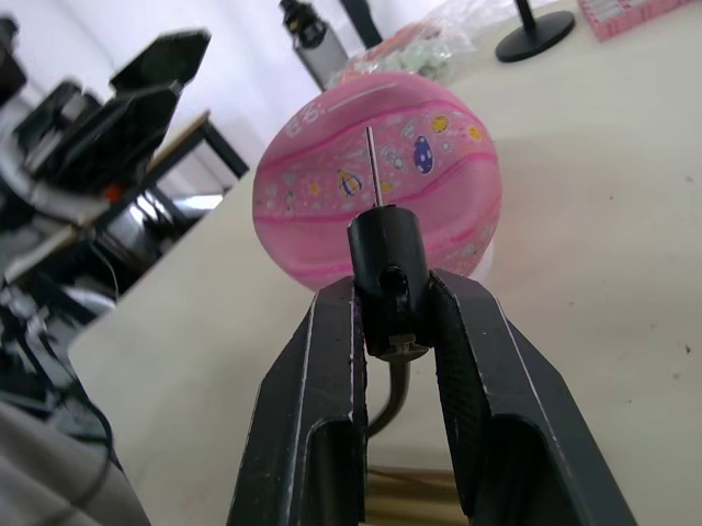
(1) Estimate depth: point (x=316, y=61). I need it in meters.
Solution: roughly 0.805 meters
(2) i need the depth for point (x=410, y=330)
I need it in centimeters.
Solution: roughly 9.1 centimeters
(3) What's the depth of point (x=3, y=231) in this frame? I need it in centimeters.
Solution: roughly 24.5 centimeters
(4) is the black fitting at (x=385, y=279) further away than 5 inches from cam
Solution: no
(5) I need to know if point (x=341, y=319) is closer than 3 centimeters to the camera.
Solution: no
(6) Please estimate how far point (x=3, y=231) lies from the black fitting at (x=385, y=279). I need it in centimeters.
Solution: roughly 26.0 centimeters
